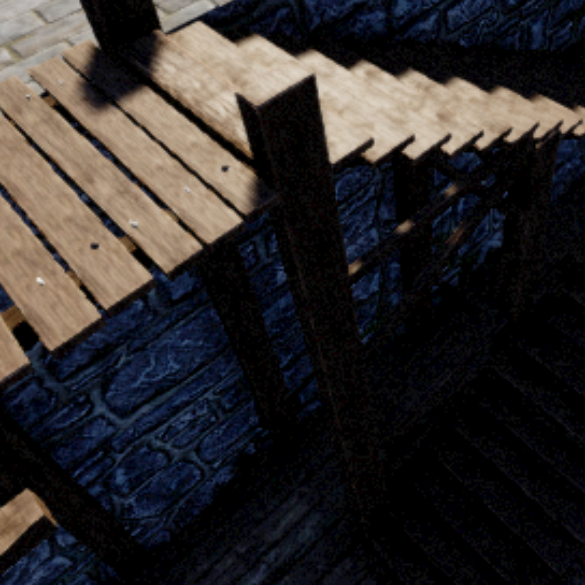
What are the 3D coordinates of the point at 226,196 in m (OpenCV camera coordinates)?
(-0.30, -0.49, 3.42)

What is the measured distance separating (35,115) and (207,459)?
5226 mm

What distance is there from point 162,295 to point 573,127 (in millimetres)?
3799

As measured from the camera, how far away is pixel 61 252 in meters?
3.39

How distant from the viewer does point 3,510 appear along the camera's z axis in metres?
2.73

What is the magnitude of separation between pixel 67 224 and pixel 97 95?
1001mm

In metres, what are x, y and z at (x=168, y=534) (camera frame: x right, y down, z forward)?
(-1.34, 2.71, 8.85)

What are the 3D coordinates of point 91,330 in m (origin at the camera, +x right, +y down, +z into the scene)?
(-0.82, 0.13, 3.14)

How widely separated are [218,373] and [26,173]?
13.3 ft

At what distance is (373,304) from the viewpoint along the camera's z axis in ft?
28.9

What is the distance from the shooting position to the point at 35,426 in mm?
6277

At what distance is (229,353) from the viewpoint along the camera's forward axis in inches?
292

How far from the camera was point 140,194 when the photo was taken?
3528 mm

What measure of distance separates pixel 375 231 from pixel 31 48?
4170 mm

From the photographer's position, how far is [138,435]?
7277 mm

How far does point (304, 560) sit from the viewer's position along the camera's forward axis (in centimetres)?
850

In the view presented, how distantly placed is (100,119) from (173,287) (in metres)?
2.50

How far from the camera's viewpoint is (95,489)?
290 inches
